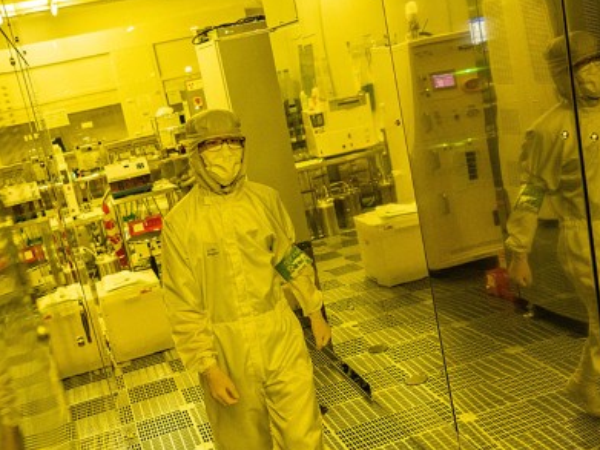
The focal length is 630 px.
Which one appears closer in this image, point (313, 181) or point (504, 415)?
point (504, 415)

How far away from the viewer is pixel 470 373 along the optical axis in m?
2.79

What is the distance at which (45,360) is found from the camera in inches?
81.4

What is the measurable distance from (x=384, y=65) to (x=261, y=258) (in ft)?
5.01

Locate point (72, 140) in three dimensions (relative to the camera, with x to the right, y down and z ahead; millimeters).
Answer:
(-3609, -1335, 9893)

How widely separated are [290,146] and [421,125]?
2.02 m

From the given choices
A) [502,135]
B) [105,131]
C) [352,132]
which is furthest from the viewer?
[105,131]

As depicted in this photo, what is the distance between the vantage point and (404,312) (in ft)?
15.8

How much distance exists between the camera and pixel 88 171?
6171mm

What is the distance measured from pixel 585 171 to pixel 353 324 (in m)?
2.99

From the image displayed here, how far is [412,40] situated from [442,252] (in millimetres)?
910

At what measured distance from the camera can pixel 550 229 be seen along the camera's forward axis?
213 centimetres

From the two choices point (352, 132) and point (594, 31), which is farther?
point (352, 132)

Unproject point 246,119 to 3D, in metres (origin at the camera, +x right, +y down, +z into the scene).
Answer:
(-0.41, -0.79, 4.76)

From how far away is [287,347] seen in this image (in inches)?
96.9

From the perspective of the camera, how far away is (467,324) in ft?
8.95

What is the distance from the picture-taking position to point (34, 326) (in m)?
1.87

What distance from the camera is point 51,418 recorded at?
197 cm

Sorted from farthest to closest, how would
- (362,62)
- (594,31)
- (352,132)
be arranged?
(352,132) → (362,62) → (594,31)

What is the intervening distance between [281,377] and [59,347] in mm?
2858

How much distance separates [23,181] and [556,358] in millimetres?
1801

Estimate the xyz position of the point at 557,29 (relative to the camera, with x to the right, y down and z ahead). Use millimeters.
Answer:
(717, -543, 1825)

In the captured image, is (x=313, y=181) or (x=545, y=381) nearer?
(x=545, y=381)
